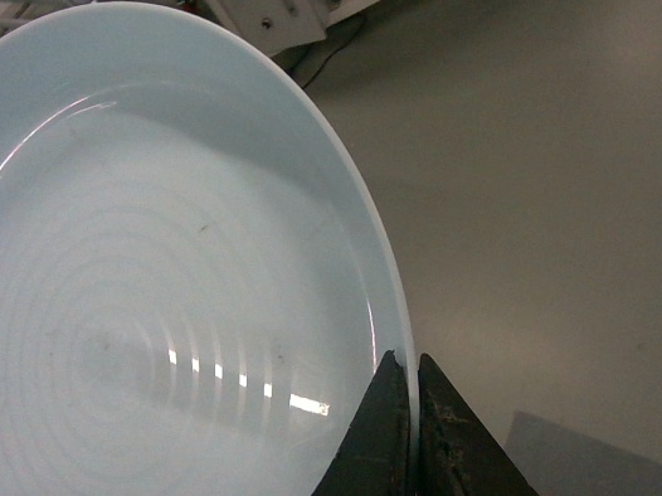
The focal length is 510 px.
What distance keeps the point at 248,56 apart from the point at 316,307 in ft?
0.185

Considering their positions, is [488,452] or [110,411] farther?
[110,411]

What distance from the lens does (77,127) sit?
0.151 metres

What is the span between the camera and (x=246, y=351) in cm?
12.5

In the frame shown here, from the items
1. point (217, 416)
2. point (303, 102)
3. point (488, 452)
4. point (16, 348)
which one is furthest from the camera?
point (16, 348)

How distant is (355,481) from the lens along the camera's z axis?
67 millimetres

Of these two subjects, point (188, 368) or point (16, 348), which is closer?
point (188, 368)

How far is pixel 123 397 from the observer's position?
0.136 m

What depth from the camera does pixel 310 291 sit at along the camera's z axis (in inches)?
4.67

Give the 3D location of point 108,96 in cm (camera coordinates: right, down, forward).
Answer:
(-6.2, -4.2, 14.4)

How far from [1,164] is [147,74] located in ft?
0.205

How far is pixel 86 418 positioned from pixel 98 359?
0.055ft

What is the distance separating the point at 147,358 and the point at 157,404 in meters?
0.012

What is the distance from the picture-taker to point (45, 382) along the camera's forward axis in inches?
5.84

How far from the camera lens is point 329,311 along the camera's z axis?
0.367ft

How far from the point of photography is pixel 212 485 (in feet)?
0.404

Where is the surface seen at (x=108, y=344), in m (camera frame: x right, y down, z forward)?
(-0.060, 0.026, 0.139)

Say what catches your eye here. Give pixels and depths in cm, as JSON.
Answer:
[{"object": "blue tray", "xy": [162, 316], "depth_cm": 13.2}]
